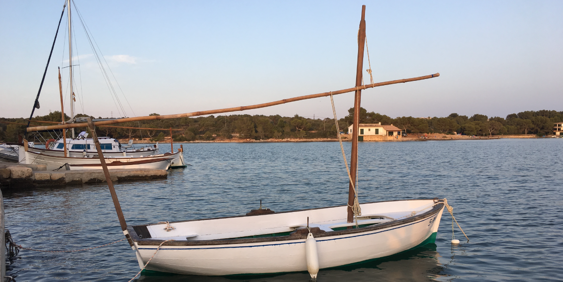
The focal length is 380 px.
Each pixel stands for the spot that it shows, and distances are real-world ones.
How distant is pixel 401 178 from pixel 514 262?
59.0 ft

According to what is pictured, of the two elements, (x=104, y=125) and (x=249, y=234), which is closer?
(x=104, y=125)

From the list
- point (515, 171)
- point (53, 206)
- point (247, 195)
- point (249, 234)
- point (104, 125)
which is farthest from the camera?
point (515, 171)

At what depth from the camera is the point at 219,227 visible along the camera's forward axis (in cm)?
894

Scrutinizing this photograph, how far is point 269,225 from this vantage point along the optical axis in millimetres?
9445

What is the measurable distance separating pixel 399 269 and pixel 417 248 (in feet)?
4.95

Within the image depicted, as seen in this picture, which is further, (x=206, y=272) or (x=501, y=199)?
(x=501, y=199)

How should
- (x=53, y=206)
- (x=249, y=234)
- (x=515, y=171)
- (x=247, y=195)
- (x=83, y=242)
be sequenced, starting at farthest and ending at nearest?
1. (x=515, y=171)
2. (x=247, y=195)
3. (x=53, y=206)
4. (x=83, y=242)
5. (x=249, y=234)

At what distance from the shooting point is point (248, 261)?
7.42 m

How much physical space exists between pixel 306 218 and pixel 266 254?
261 centimetres

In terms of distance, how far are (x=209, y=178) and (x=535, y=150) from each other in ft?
181

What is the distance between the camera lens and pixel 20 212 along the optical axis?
14.9 meters

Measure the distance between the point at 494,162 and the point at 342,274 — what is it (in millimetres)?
35772

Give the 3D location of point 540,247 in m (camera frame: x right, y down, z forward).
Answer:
(6.86, 2.81, 10.00)

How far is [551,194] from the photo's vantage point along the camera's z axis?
60.0ft

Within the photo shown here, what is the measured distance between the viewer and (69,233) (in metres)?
12.0

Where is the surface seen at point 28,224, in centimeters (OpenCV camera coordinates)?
(-868, 286, 1298)

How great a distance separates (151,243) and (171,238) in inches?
41.9

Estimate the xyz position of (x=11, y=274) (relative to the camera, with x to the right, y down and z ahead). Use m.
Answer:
(-6.02, 2.96, 8.41)

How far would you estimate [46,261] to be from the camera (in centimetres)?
935

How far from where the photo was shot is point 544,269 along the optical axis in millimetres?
8523

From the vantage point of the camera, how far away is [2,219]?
28.1 feet

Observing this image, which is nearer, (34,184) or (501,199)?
(501,199)
